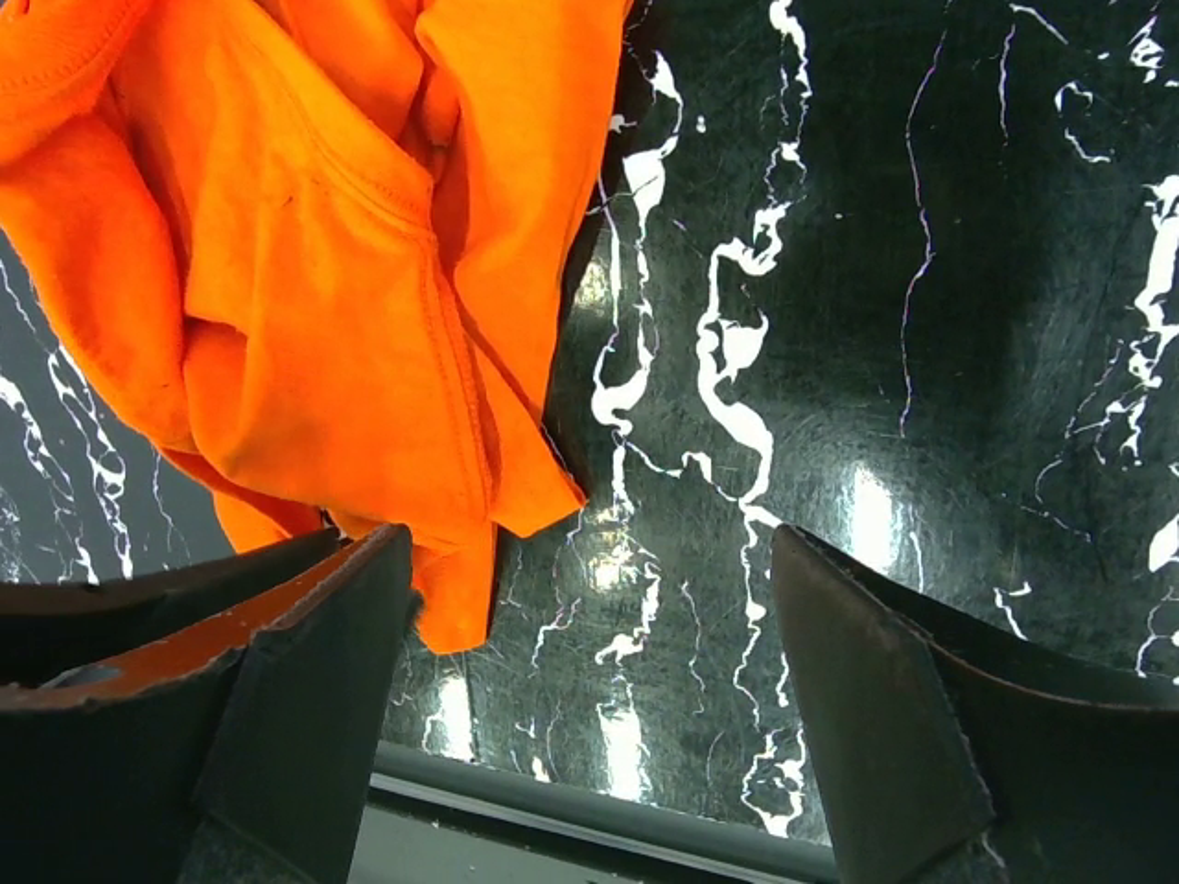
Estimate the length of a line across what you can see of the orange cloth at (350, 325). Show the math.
Actual size ≈ 15.9 cm
Endpoints: (52, 325), (555, 325)
Size in the image = 555 - 52 = 503 px
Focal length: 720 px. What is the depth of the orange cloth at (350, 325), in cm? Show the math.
Depth = focal length * actual size / size in the image = 720 * 15.9 / 503 = 22.8 cm
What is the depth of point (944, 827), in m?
0.078
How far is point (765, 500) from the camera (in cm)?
25.0
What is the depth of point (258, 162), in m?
0.222
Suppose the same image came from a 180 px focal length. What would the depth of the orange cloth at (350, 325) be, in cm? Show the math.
Depth = focal length * actual size / size in the image = 180 * 15.9 / 503 = 5.7 cm
